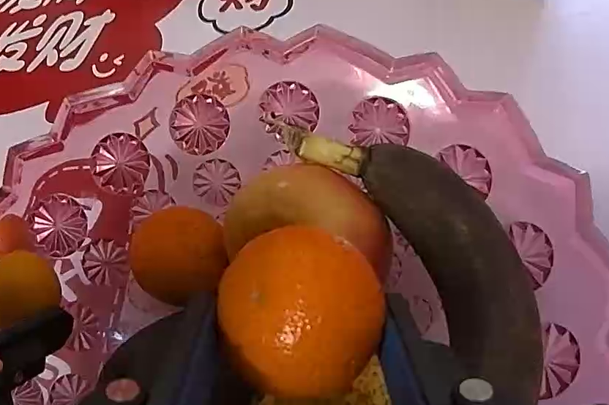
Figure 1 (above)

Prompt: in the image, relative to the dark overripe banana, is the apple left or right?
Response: left

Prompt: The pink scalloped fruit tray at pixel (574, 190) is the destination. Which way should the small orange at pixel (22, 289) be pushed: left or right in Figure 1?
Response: right

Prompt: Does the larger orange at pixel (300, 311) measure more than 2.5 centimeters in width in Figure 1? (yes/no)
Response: yes

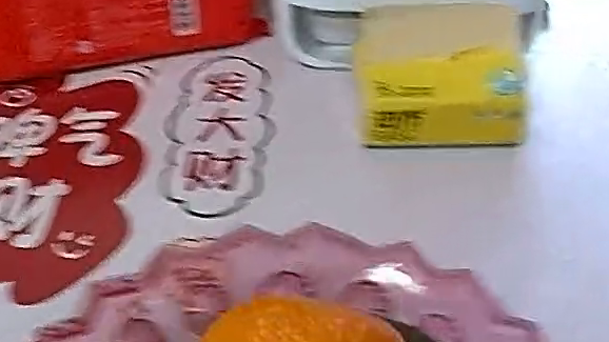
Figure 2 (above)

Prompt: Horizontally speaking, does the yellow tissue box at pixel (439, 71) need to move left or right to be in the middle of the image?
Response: left

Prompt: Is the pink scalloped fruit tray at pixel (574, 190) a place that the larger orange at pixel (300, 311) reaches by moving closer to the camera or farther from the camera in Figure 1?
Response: farther

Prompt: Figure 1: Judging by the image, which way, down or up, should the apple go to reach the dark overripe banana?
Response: down

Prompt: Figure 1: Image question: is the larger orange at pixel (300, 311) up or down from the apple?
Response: down

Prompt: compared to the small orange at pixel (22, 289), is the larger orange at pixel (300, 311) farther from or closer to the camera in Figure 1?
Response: closer

